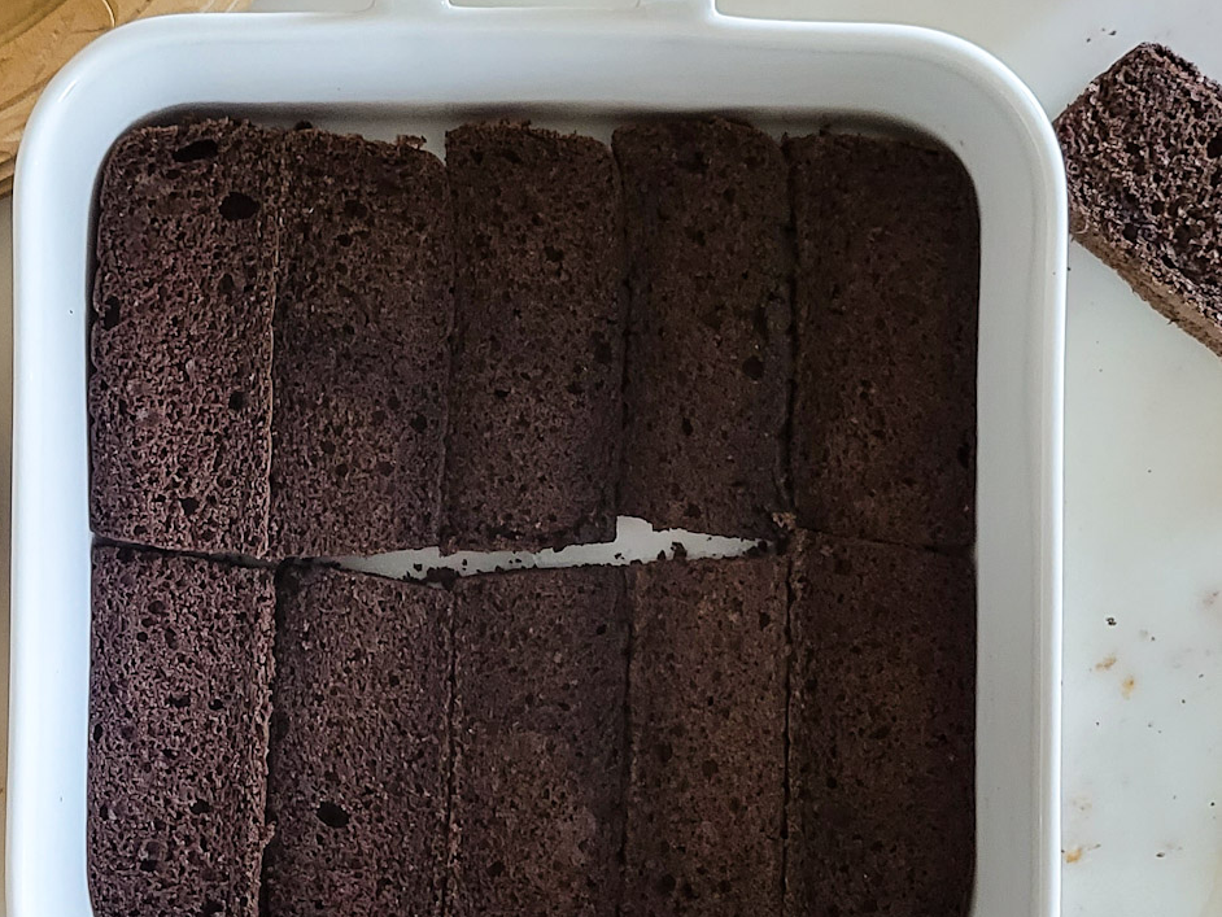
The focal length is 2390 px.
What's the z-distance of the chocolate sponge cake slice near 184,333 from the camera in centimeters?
48.9cm or so.

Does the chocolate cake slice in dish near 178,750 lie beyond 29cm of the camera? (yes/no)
yes

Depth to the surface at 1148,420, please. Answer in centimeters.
About 51.1cm from the camera.

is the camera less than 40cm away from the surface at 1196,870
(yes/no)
no

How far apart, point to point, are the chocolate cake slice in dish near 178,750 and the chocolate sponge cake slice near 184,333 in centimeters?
Roughly 8.6cm in a straight line.

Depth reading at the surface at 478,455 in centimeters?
50.1cm or so.

